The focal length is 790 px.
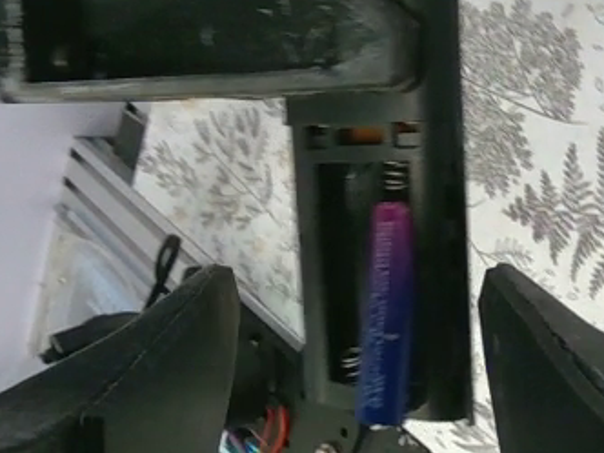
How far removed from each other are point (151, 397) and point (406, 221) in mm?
71

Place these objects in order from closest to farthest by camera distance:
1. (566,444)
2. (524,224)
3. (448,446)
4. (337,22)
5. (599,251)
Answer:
(566,444) → (337,22) → (599,251) → (524,224) → (448,446)

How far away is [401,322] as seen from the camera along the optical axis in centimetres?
15.1

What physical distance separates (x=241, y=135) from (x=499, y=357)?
451 mm

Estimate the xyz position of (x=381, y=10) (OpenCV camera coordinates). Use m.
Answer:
(0.014, -0.039, 0.139)

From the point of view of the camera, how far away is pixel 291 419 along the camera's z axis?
0.543 meters

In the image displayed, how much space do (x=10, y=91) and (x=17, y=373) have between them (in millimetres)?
734

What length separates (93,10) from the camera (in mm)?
166

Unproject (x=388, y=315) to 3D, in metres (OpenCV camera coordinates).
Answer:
(0.017, 0.017, 0.151)

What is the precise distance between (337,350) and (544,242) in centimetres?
26.1

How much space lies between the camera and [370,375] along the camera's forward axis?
0.152 metres

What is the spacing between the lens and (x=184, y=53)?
15.9cm

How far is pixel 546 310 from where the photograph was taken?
114 millimetres

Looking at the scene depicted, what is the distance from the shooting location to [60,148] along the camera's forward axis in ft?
2.467

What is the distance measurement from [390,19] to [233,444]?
19.70 inches

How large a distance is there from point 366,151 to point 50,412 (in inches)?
3.50

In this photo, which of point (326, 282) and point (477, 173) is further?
point (477, 173)

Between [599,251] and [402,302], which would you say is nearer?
[402,302]

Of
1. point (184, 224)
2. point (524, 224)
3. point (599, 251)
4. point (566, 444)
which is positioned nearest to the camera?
point (566, 444)

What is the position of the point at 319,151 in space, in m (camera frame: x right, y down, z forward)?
(0.004, -0.015, 0.162)

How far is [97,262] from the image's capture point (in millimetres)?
725

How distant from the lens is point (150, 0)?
0.161m
